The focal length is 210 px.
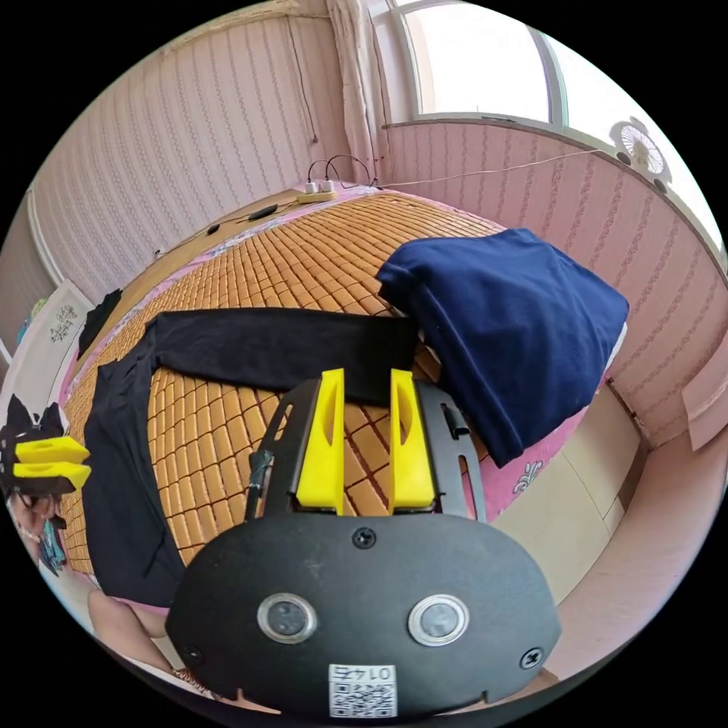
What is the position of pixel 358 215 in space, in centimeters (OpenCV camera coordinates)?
(-2.1, -43.8, 50.3)

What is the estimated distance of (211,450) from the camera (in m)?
0.188

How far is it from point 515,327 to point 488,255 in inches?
4.24

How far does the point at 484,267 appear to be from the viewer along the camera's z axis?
154mm

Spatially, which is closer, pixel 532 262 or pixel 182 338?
pixel 532 262

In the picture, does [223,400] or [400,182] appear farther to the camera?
[400,182]

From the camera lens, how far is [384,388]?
202 millimetres

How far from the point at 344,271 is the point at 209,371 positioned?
0.259 meters

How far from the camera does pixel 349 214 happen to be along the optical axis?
1.704 feet

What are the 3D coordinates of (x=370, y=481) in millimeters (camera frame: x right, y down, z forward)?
(4, 88, 160)

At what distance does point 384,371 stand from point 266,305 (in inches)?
9.10

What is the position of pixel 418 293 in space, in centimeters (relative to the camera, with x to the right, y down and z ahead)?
(4.1, -6.2, 15.8)

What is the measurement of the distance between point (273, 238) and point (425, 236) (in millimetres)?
411

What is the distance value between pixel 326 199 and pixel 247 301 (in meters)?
0.650

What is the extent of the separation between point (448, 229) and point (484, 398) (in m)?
0.456

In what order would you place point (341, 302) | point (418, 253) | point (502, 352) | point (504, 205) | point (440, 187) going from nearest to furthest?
point (502, 352)
point (418, 253)
point (341, 302)
point (504, 205)
point (440, 187)

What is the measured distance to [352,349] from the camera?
9.20 inches

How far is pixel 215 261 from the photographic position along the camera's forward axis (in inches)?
19.78

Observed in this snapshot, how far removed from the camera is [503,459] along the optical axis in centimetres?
11.9

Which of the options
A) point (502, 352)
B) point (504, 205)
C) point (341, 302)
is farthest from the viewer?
point (504, 205)

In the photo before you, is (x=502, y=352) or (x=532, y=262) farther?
(x=532, y=262)

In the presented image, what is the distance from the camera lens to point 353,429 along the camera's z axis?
0.186m

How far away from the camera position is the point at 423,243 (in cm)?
19.0
